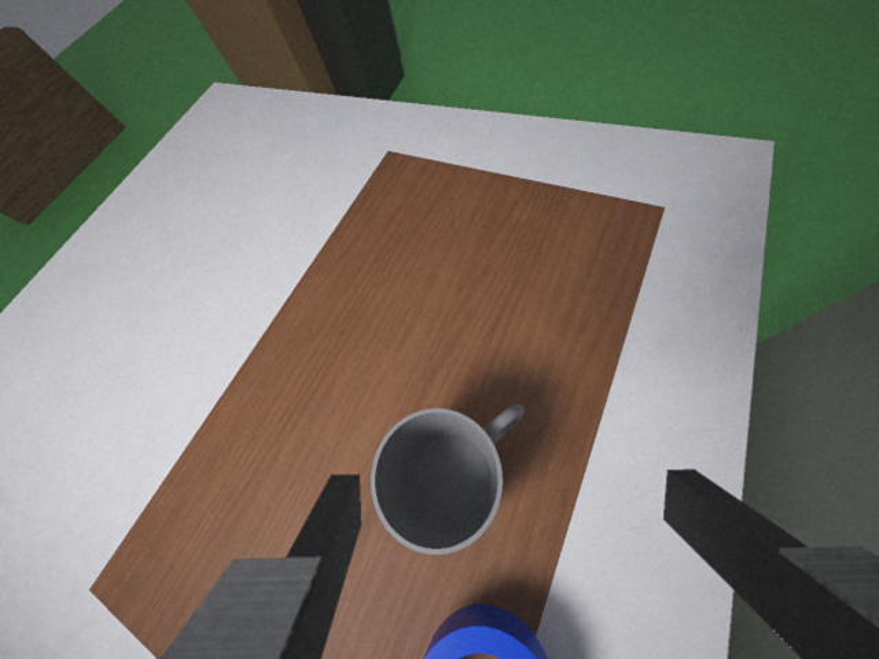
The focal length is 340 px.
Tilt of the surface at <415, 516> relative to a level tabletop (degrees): 84
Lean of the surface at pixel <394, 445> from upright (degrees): 2
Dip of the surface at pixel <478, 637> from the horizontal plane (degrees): 0
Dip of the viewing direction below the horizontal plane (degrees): 65
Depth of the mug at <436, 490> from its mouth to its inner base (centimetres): 9
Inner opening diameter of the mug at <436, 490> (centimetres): 9
